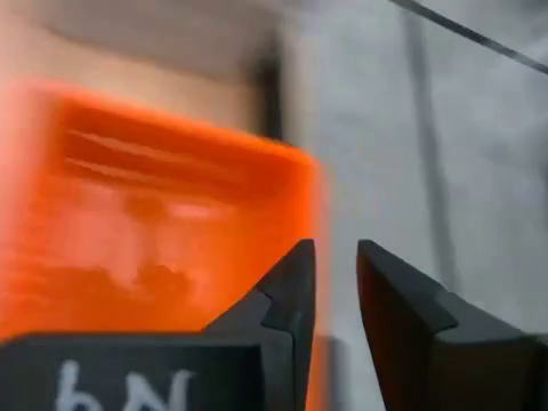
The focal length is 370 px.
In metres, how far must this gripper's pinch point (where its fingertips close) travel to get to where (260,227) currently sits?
0.109

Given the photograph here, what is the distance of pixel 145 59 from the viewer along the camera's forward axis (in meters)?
0.212

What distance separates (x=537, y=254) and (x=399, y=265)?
6.972ft

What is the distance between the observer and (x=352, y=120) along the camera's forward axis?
127.3cm

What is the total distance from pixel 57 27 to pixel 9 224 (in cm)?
10.0

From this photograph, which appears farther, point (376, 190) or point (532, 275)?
point (532, 275)

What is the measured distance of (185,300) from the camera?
7.51 inches

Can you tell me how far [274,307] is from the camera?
68 millimetres

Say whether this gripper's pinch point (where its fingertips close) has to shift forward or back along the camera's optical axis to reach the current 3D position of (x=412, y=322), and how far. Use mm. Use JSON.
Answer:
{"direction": "back", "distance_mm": 42}

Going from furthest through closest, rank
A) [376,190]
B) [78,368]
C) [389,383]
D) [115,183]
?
[376,190]
[115,183]
[389,383]
[78,368]

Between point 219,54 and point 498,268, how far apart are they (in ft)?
5.604

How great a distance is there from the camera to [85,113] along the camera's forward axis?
150 millimetres

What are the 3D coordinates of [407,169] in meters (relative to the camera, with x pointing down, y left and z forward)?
(-0.136, -0.504, 1.368)

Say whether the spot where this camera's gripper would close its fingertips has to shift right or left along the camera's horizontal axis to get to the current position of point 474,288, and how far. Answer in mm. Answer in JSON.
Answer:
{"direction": "right", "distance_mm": 794}

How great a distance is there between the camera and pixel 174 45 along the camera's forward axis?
0.729 ft

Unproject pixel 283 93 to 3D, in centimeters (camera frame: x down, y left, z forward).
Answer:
(-7.8, -0.7, 25.6)

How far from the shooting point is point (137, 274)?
18.2cm

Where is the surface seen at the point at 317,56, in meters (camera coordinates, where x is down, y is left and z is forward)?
(-0.506, -0.151, 1.252)

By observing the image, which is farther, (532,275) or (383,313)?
(532,275)

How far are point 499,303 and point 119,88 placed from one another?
1.735m

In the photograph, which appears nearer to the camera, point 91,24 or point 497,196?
point 91,24

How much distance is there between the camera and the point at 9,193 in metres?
0.168

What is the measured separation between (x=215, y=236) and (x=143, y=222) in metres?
0.038

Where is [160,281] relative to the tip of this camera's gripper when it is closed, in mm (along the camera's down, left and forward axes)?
(19, 74, 79)

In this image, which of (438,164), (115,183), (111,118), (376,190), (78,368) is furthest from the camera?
(438,164)

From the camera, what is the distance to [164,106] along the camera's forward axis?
21.3 centimetres

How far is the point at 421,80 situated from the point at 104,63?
62.83 inches
